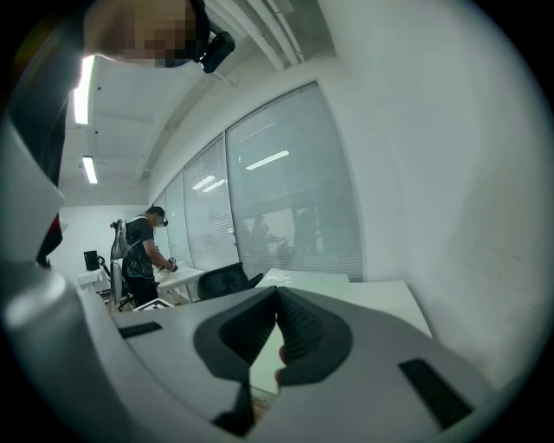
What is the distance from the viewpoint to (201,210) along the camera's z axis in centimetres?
151.8

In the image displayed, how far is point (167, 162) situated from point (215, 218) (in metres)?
2.350

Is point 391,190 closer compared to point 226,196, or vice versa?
point 391,190

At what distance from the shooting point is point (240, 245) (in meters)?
1.210

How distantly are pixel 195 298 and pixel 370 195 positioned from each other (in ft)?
8.738

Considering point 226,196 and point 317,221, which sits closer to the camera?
point 317,221

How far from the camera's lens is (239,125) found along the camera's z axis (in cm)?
118.7

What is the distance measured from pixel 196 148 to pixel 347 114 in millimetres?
1938

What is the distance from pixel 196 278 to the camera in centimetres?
134.5

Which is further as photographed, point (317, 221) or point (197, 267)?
point (197, 267)

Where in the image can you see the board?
[264, 359]

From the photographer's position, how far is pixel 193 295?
5.858 feet

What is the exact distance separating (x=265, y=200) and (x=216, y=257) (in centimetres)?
92.1

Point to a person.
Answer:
[143, 247]

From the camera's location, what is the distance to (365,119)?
64.5 centimetres

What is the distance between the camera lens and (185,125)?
6.091 ft

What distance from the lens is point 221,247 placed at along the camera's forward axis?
135.1cm

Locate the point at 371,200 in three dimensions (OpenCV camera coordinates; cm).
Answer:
(56.3, -11.9, 68.1)

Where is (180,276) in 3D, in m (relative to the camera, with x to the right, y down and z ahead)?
(-1.202, 0.695, 1.308)
